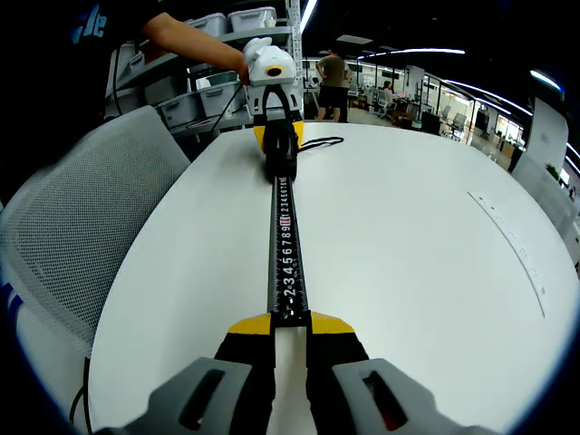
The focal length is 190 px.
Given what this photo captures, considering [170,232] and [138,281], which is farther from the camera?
[170,232]

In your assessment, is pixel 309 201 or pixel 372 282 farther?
pixel 309 201

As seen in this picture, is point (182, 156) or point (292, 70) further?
point (182, 156)

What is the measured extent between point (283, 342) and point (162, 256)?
0.16m

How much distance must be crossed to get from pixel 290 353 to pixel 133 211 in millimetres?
316

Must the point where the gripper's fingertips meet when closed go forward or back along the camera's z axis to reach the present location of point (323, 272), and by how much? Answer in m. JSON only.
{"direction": "forward", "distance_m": 0.037}

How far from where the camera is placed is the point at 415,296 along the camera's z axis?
13.4 centimetres

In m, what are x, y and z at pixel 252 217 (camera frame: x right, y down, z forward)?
(-0.048, -0.007, 0.221)

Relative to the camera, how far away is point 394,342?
10.9 centimetres

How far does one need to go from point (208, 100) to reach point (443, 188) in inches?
55.93

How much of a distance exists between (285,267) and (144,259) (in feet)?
0.57

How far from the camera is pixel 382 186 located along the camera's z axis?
265mm

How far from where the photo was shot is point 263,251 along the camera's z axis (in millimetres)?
183

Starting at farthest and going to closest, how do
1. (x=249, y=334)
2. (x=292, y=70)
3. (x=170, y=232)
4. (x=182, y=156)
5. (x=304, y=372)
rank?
(x=182, y=156) > (x=292, y=70) > (x=170, y=232) > (x=304, y=372) > (x=249, y=334)

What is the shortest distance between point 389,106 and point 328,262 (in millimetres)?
5158

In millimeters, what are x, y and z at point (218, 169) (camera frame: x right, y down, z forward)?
(-141, -103, 334)

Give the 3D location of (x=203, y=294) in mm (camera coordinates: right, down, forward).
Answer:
(-79, 62, 147)

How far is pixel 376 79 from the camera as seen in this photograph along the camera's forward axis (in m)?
3.89

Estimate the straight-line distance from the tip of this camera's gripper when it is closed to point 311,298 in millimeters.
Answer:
22

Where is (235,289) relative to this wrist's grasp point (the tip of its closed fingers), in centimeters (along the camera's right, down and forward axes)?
(-5.4, -0.6, 2.6)

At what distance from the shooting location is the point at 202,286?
0.15 metres

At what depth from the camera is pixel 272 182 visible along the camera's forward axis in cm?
27.8

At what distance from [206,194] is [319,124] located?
457mm

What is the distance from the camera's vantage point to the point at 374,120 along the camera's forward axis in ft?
11.81

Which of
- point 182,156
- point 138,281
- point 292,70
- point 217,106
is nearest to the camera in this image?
point 138,281

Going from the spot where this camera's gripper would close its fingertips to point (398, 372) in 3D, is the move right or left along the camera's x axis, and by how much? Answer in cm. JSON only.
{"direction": "right", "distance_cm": 3.3}

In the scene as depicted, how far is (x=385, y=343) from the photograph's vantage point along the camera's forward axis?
0.11 m
